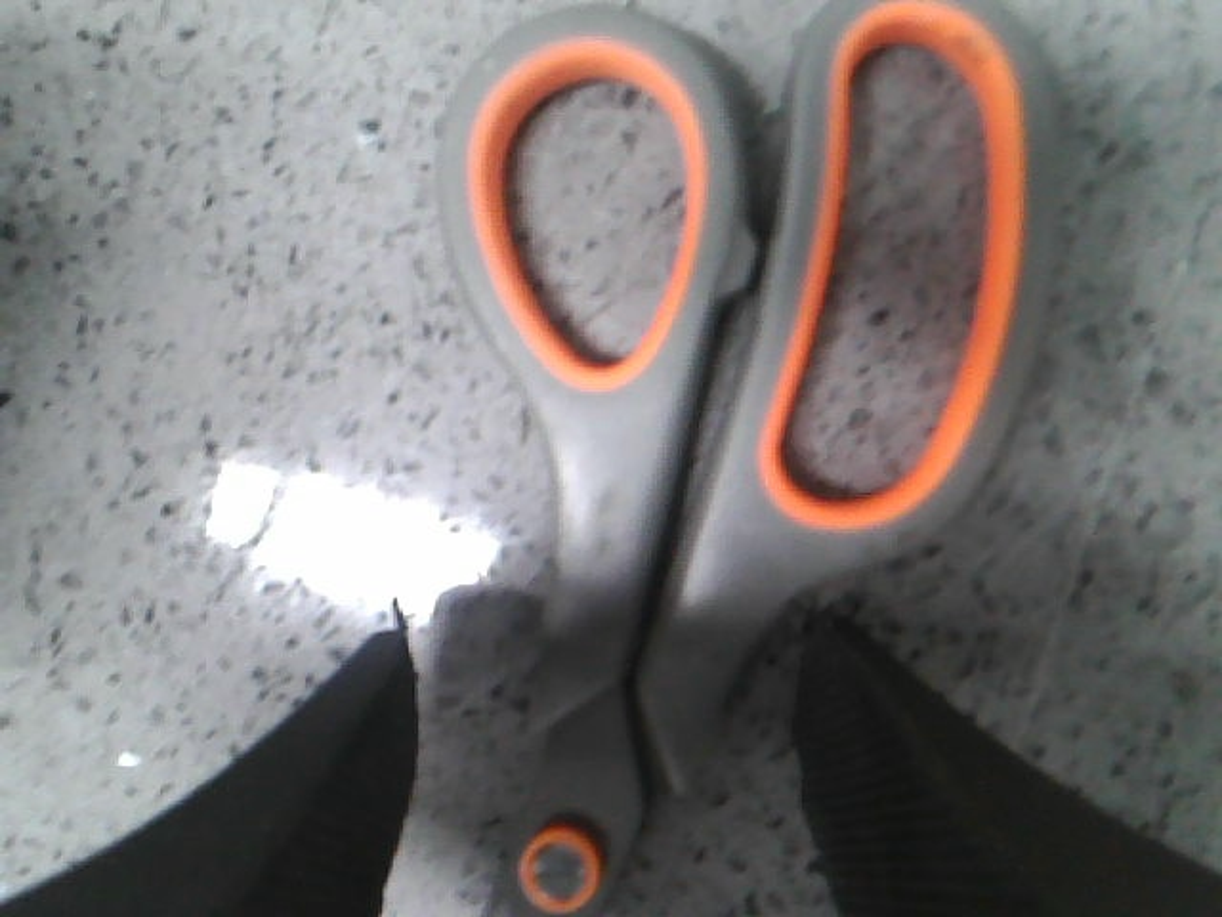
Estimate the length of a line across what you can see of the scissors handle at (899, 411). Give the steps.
Actual span ≈ 3.2 cm
Opposite edges: (747, 372), (998, 437)
Span in the image = √((998 − 747)² + (437 − 372)²) = 259 px
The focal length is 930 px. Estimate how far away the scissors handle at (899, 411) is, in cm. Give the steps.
Depth = focal length × actual span / span in the image = 930 × 3.2 / 259 = 11.5 cm
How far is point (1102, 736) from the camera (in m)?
0.125
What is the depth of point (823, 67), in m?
0.117
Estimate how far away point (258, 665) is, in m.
0.136
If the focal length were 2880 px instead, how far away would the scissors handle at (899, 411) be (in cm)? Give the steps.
Depth = focal length × actual span / span in the image = 2880 × 3.2 / 259 = 35.6 cm
